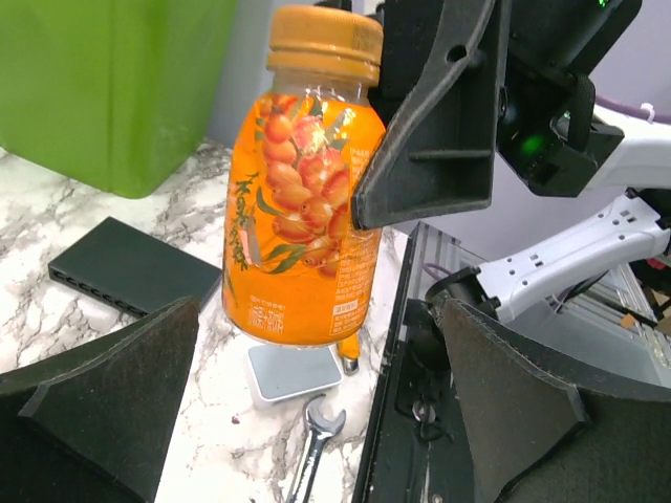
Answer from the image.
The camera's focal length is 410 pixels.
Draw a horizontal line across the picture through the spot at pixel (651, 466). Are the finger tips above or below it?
above

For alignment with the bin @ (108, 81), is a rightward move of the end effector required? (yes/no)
no

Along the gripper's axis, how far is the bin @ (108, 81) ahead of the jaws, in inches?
~14.2 in

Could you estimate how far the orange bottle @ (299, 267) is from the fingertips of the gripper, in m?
~0.018 m

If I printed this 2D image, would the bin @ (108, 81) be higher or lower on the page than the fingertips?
higher

